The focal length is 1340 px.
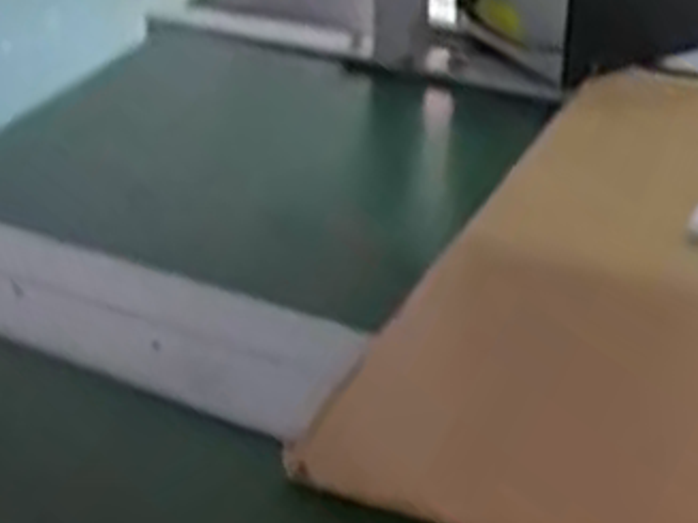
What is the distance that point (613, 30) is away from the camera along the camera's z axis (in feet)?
2.968

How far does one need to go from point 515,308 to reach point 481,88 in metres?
0.381

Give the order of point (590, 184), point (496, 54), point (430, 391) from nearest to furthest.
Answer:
point (430, 391) < point (590, 184) < point (496, 54)

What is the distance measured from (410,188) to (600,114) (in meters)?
0.174

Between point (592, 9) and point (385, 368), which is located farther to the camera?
point (592, 9)

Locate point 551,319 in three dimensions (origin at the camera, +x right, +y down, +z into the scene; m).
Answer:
(0.096, 0.028, 0.649)

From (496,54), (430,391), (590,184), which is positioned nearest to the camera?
(430,391)

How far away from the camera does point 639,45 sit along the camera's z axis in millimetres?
923

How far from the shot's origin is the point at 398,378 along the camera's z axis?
0.614 metres

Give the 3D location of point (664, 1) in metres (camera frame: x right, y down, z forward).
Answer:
(0.209, -0.173, 0.915)

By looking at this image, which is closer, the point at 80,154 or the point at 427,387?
the point at 427,387

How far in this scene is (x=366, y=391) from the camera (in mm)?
607

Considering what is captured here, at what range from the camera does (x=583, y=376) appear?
0.619 metres

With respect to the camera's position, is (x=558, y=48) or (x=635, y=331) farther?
(x=558, y=48)

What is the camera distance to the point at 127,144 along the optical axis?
928mm

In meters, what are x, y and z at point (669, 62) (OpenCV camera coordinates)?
(0.217, -0.135, 0.936)

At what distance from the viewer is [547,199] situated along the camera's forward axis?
2.631 feet

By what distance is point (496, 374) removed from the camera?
0.618m

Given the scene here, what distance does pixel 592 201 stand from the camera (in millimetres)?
812

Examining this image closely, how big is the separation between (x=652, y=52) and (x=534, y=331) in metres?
0.358

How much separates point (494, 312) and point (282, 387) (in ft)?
0.357

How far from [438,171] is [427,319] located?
1.232ft

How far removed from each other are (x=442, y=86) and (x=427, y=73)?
0.024 meters
